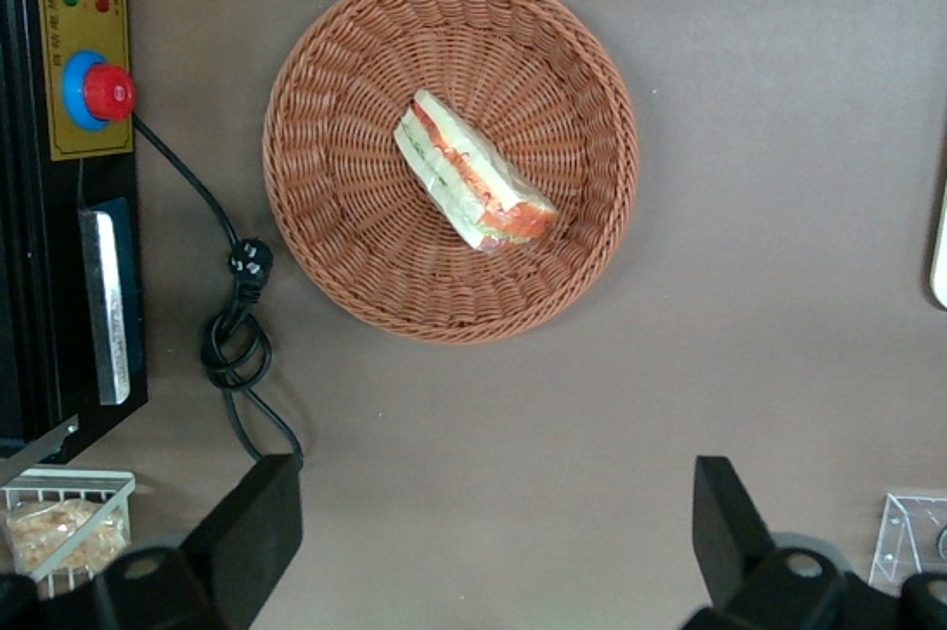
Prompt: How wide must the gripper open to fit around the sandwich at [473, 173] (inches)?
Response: approximately 2.3 in

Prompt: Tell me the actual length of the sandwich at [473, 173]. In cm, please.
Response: approximately 14.5 cm

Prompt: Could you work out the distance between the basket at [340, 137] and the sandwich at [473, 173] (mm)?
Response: approximately 150 mm

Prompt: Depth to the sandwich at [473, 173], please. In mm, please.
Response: approximately 477 mm

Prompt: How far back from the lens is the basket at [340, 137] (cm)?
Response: approximately 55.7 cm

